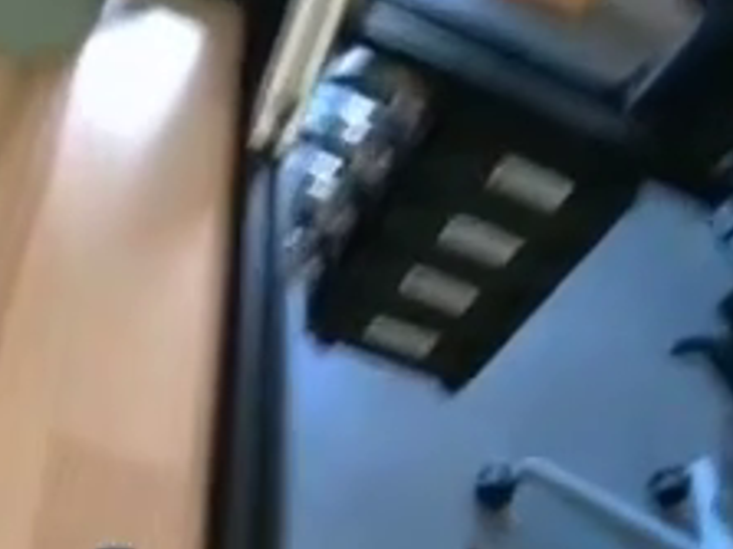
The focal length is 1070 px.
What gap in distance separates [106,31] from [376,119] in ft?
0.548

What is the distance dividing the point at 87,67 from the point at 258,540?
0.236m

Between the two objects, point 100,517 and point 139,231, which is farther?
point 139,231

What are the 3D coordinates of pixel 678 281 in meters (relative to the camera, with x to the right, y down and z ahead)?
(0.675, 0.025, 2.509)

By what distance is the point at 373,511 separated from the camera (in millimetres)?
1525

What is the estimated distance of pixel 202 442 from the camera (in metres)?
0.340

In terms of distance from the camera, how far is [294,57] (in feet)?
1.618

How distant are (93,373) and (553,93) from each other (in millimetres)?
359

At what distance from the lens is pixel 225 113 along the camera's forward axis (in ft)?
1.589

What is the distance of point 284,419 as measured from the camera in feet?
1.176

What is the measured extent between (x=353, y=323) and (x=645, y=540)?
1.159m

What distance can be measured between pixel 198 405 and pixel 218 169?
135 millimetres

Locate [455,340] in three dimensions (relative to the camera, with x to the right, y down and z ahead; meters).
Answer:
(0.053, 0.043, 0.693)

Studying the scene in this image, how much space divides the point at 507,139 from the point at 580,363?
59.76 inches

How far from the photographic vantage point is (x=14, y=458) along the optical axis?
0.296 m

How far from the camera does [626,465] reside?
6.281ft

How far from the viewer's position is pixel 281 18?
525mm

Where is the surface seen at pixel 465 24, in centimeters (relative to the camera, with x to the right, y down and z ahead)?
(5.0, -13.5, 61.8)

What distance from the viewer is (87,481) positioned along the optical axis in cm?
30.4
